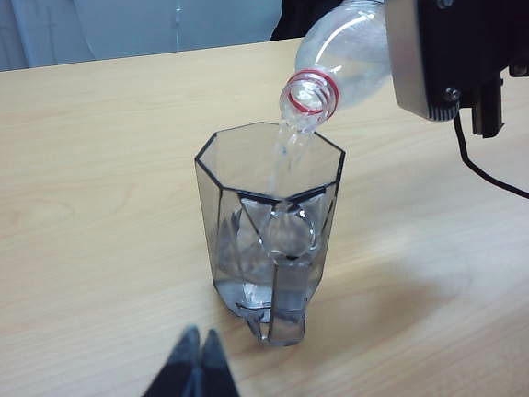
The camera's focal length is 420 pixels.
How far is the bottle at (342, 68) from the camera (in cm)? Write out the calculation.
Physical span ≈ 5.5 cm
Endpoints: (312, 28), (364, 97)
Span in pixels = √((364 − 312)² + (97 − 28)²) = 86 px
Depth = focal length × physical span ÷ span in pixels = 420 × 5.5 ÷ 86 = 26.9 cm
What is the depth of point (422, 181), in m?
0.39
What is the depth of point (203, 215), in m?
0.23
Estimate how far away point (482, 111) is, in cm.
27.7
